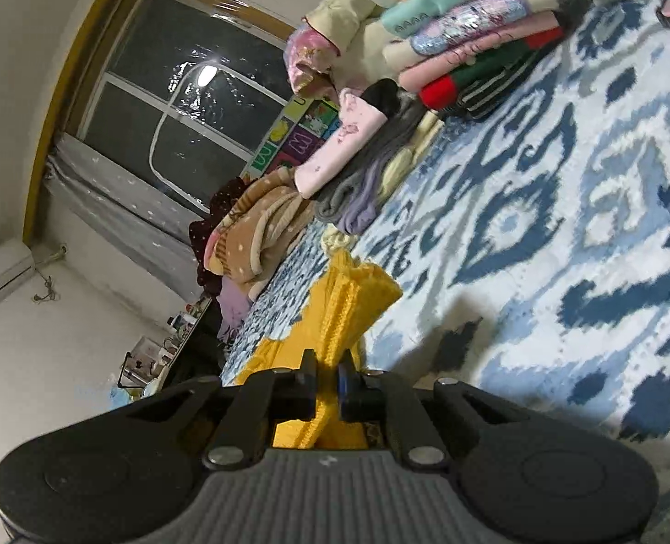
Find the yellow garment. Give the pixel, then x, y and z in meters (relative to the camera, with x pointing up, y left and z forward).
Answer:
(349, 297), at (-0.009, -0.005, 0.119)

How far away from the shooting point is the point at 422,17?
0.28 m

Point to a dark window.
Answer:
(184, 105)

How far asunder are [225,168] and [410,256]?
1.79 m

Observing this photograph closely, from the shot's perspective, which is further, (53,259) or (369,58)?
(53,259)

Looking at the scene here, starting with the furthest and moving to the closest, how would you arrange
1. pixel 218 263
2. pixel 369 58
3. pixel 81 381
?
pixel 81 381, pixel 218 263, pixel 369 58

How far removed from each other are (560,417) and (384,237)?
1.049 ft

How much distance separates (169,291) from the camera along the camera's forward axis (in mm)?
2167

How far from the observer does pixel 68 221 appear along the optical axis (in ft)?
6.50

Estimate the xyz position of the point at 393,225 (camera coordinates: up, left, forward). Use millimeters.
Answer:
(55, -70, 400)

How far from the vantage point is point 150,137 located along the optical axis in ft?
5.79

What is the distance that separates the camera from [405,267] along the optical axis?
0.996 feet

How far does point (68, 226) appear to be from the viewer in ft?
6.55

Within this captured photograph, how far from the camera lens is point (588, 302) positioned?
0.11 metres

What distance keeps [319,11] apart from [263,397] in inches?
34.59

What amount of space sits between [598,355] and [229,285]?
1.49 metres

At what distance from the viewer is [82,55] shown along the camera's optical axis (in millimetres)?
1405

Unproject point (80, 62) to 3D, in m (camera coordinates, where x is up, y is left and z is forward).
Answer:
(1.375, 1.643, 1.434)
